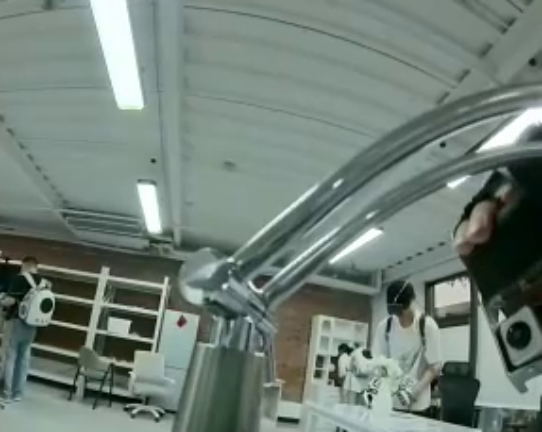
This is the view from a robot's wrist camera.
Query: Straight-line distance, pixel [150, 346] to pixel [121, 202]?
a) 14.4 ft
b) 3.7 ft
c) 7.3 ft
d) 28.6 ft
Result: c
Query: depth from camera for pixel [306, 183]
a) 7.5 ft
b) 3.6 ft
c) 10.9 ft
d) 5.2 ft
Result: c
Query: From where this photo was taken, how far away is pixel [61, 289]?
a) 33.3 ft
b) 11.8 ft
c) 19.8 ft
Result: b
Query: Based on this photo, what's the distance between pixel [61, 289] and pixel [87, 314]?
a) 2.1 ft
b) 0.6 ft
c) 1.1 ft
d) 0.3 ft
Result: a
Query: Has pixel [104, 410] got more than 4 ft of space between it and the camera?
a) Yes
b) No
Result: a
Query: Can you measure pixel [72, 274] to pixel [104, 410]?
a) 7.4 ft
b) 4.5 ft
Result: a
